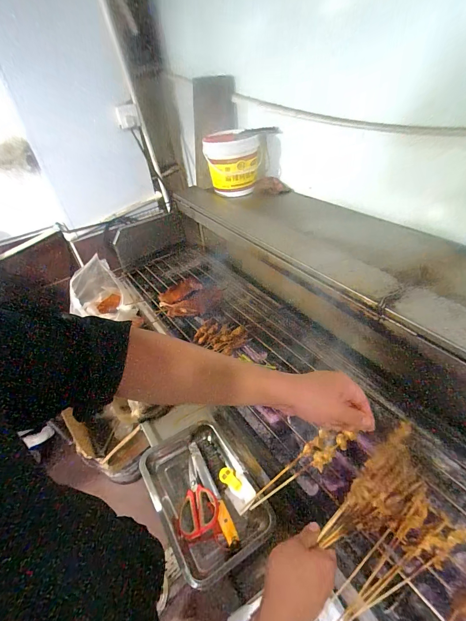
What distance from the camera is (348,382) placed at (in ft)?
1.376

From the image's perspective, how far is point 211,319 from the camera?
89.9 cm

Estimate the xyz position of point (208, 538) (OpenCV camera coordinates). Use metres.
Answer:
(-0.055, 0.521, 0.676)

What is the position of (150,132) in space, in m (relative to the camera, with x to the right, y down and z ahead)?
(-0.497, -1.071, 1.782)

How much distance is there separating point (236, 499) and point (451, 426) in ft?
1.621

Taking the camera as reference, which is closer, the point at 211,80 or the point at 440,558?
the point at 440,558

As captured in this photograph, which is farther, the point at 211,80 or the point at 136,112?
the point at 136,112

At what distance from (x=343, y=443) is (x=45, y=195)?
1873 mm

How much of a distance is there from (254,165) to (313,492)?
3.480 feet

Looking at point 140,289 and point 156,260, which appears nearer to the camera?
point 140,289

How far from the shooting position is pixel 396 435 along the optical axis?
0.497 metres

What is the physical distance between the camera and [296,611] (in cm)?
35.1

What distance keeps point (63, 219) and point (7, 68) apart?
2.207ft

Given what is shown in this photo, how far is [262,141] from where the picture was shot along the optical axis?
109.1cm

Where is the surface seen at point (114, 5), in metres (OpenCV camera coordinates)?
(-0.547, -1.413, 1.373)

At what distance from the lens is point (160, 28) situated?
137.1cm

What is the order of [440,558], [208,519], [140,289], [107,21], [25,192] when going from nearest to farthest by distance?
[440,558] < [208,519] < [140,289] < [107,21] < [25,192]

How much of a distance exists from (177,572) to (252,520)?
73.5 centimetres

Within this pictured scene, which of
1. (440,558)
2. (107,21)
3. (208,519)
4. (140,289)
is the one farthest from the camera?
(107,21)

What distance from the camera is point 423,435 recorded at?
0.611 metres

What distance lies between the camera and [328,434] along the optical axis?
587mm

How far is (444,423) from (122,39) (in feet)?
6.726

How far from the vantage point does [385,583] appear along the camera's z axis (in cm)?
42.1
